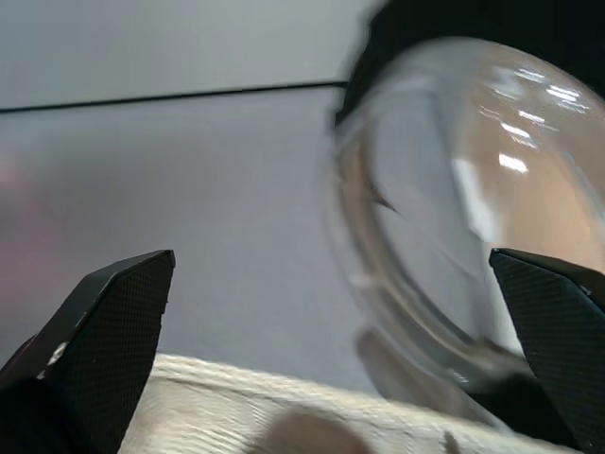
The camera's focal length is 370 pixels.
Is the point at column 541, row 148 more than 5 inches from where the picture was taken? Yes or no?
yes

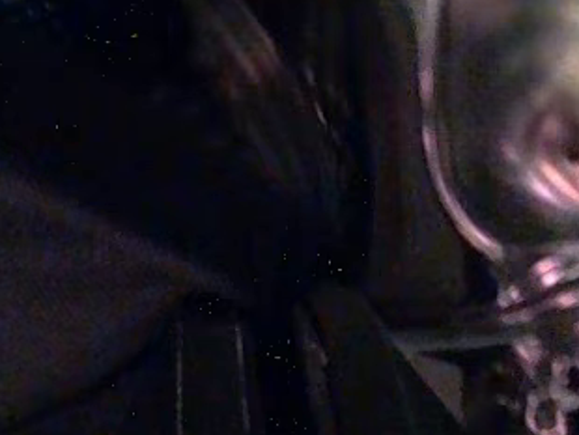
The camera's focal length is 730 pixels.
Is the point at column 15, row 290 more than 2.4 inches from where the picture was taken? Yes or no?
yes

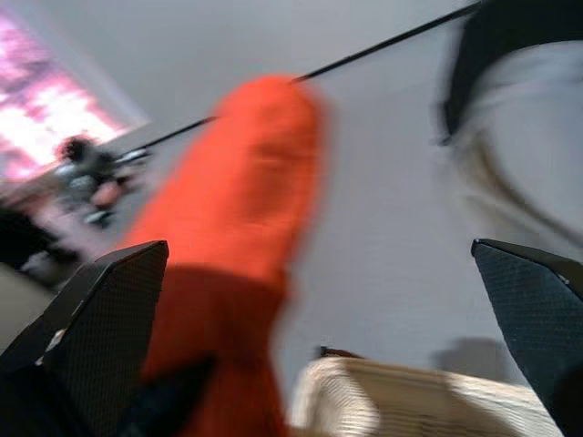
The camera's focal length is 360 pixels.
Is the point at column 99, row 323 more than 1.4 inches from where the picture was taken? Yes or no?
yes

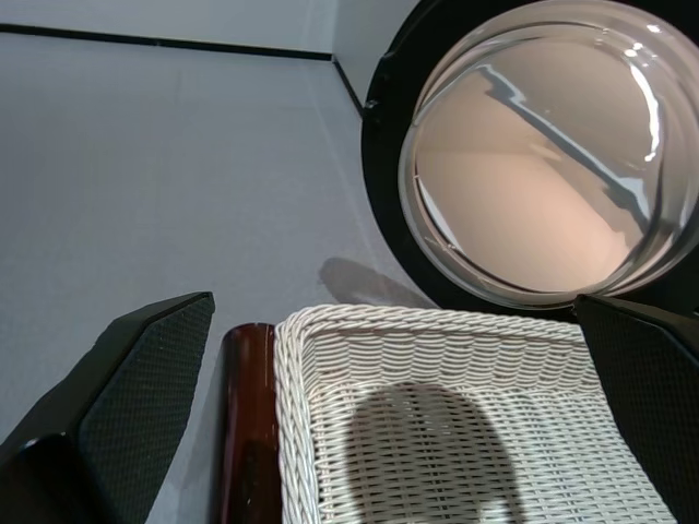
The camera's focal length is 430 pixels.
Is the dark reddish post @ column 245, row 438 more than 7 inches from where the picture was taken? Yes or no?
yes

